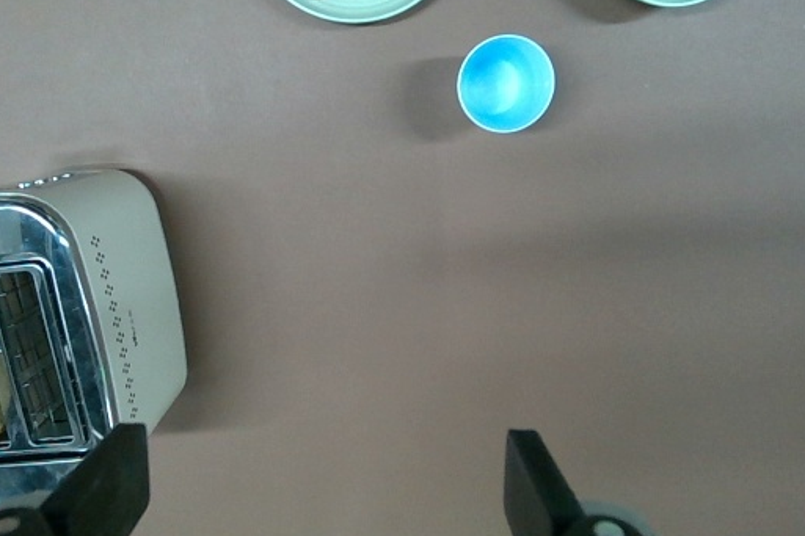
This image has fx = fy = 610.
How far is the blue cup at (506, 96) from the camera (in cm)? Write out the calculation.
Actual span ≈ 7.8 cm
Endpoints: (506, 35), (506, 132)
Span in pixels = 132 − 35 = 97 px
Depth = focal length × actual span / span in pixels = 610 × 7.8 / 97 = 49.1 cm
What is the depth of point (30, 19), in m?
0.572
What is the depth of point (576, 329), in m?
0.611
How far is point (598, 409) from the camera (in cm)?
62.8
